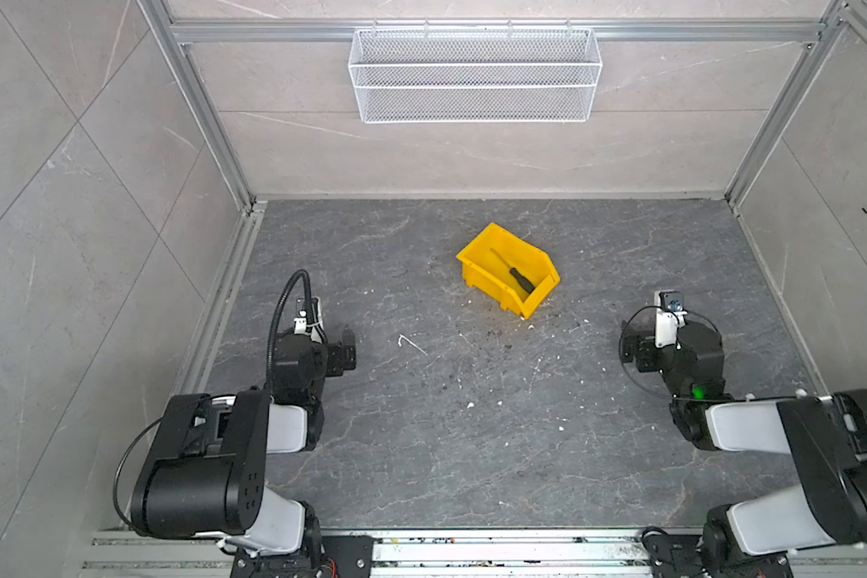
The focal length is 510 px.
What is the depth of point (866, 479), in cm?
44.9
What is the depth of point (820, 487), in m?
0.468
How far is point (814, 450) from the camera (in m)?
0.471
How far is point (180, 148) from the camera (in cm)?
103.9
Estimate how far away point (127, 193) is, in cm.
85.0
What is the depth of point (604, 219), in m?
1.195
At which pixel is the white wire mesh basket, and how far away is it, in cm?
(383, 63), 94.2 cm
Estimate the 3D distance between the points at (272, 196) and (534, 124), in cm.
65.6
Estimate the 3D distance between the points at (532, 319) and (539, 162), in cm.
39.1
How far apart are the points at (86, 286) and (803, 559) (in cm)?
114.4
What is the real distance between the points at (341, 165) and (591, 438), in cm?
78.9
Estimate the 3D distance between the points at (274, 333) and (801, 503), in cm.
64.4
